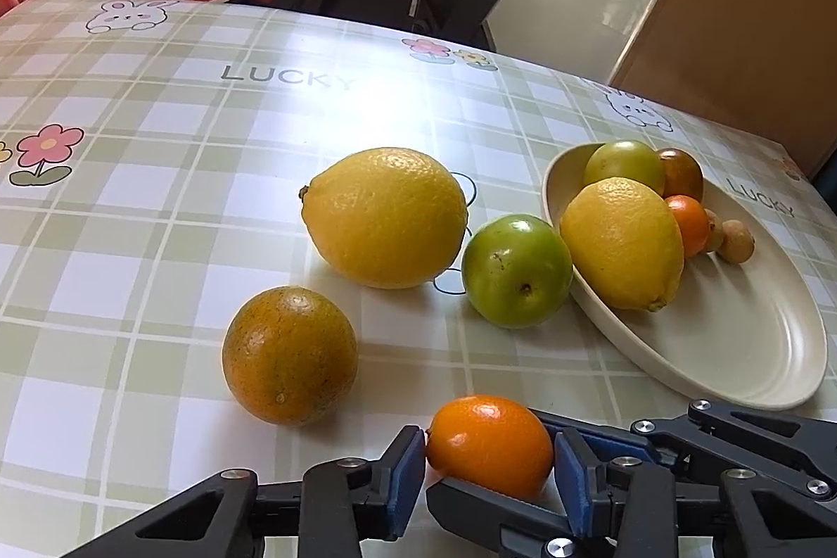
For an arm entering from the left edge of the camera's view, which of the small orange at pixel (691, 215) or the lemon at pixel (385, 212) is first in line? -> the lemon
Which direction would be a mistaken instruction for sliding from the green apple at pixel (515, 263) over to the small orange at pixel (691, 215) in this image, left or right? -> left
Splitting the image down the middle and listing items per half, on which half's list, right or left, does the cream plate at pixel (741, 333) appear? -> right
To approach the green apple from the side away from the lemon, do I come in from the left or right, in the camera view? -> right
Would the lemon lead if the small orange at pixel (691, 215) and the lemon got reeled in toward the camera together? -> yes
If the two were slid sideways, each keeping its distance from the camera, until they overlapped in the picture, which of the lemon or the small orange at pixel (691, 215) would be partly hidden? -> the small orange
